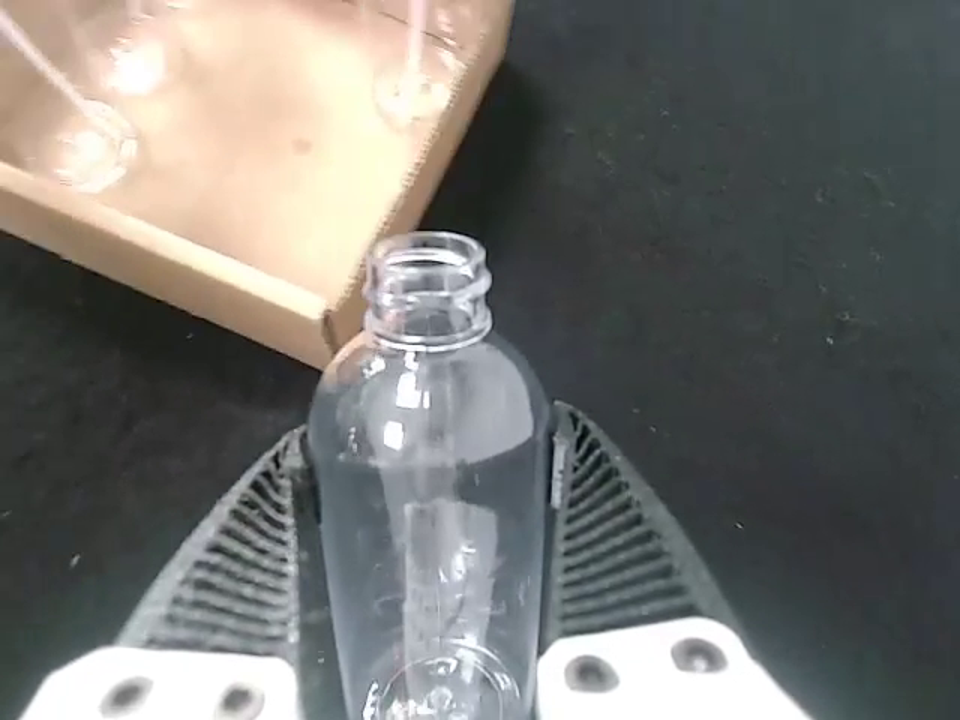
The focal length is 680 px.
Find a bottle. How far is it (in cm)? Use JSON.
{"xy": [428, 428], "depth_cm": 11.2}
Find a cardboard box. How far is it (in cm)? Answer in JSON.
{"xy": [272, 173], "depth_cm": 24.5}
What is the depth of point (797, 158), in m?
0.264
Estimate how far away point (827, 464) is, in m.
0.225
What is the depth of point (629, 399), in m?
0.227
